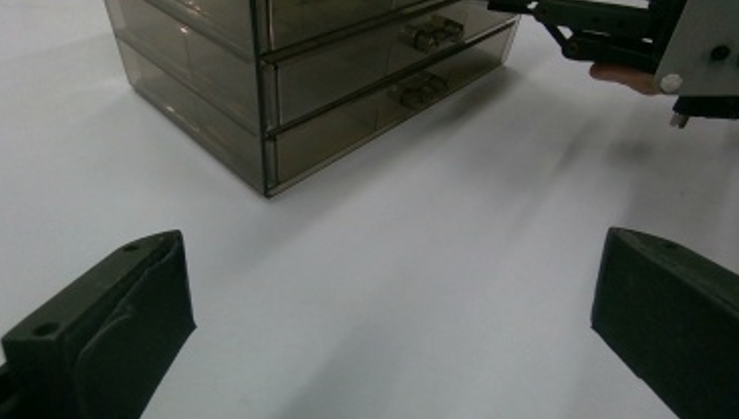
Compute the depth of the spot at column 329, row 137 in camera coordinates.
about 23 centimeters
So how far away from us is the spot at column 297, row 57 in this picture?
about 18 centimeters
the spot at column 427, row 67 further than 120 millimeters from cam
yes
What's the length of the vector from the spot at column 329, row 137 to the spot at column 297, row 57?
about 5 centimeters
